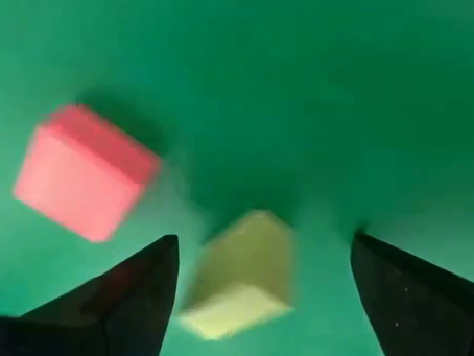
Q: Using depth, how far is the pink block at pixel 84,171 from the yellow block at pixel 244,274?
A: 5.3 cm
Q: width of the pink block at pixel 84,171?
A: 3.2 cm
